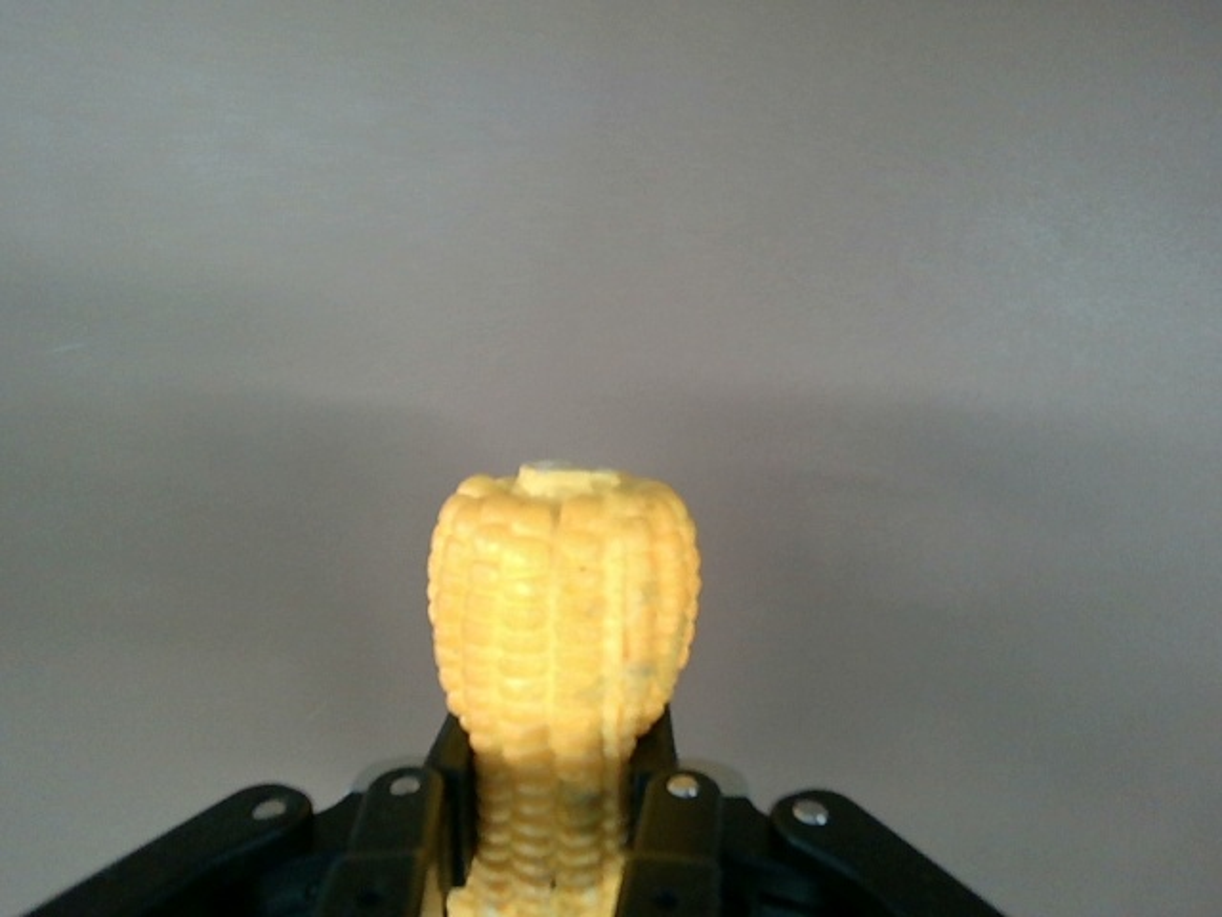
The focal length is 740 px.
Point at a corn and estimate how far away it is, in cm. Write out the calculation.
Pixel: (562, 568)
Endpoints: (443, 689), (673, 689)
Apparent span = 673 - 443 = 230 px
Real span: about 4.1 cm
Distance = focal length * real span / apparent span = 740 * 4.1 / 230 = 13.2 cm
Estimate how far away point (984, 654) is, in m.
0.295
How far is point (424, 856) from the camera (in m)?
0.096
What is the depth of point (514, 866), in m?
0.131
